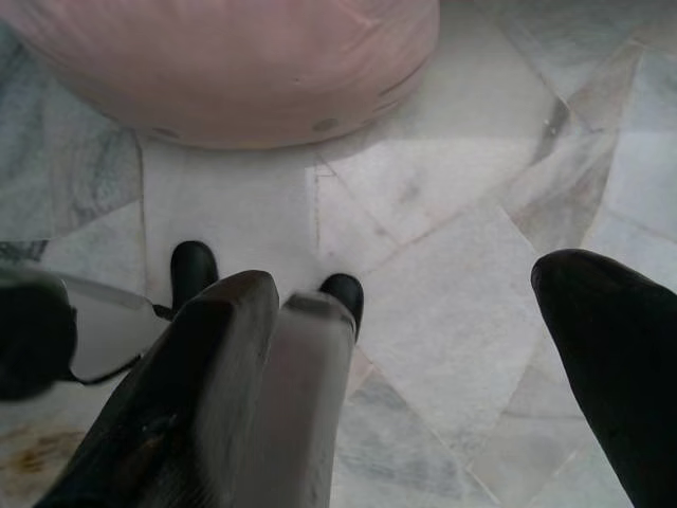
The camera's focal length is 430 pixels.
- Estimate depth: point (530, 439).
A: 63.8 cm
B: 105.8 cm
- A
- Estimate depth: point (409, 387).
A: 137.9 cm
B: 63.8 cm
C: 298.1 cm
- B
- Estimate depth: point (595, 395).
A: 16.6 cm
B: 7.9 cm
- B
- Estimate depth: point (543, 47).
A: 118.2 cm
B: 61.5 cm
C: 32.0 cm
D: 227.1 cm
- B
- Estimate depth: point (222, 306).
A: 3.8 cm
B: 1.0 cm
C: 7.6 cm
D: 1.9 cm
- C
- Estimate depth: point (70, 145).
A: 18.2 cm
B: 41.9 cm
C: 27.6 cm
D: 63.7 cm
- D
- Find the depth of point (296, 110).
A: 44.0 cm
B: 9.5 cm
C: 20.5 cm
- A
